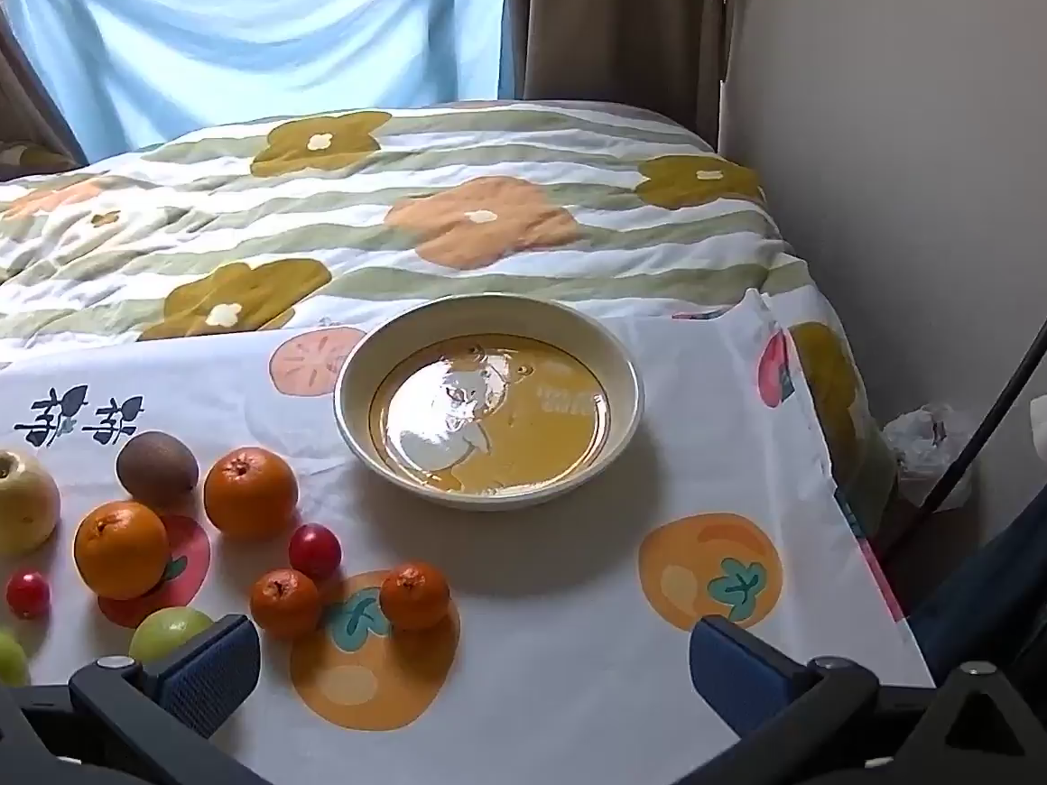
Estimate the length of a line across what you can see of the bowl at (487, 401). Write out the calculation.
Physical size ≈ 20.0 cm
Opposite edges: (334, 402), (643, 402)
Size in the image = 643 - 334 = 309 px
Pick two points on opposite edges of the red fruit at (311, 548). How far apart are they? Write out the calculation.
Physical size ≈ 3.2 cm
Opposite edges: (291, 537), (339, 564)
Size in the image = sqrt((339 - 291)^2 + (564 - 537)^2) = 55 px
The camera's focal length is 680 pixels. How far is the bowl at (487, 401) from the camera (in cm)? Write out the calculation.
Distance from the camera = focal length * physical size / size in the image = 680 * 20.0 / 309 = 44.0 cm
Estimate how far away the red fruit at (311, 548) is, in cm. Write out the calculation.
Distance from the camera = focal length * physical size / size in the image = 680 * 3.2 / 55 = 39.6 cm
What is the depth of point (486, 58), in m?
1.519
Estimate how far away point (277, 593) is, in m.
0.346
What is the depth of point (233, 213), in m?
1.092
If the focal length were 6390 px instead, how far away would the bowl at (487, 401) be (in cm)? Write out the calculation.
Distance from the camera = focal length * physical size / size in the image = 6390 * 20.0 / 309 = 413.6 cm
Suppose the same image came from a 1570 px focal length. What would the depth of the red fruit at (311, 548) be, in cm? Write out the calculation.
Distance from the camera = focal length * physical size / size in the image = 1570 * 3.2 / 55 = 91.3 cm
